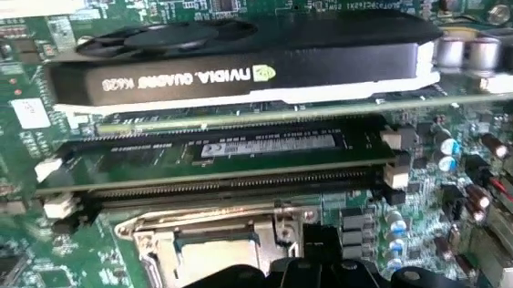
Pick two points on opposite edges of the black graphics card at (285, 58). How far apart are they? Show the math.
Actual span ≈ 8.5 cm
Edge pixels: (46, 72), (432, 51)
Apparent span = √((432 − 46)² + (72 − 51)²) = 387 px
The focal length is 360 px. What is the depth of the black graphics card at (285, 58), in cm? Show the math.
Depth = focal length × actual span ÷ apparent span = 360 × 8.5 ÷ 387 = 7.9 cm
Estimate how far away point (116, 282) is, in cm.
19.7
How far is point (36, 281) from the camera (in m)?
0.193
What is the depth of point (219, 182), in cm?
17.0
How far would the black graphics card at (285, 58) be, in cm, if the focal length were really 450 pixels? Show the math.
Depth = focal length × actual span ÷ apparent span = 450 × 8.5 ÷ 387 = 9.9 cm
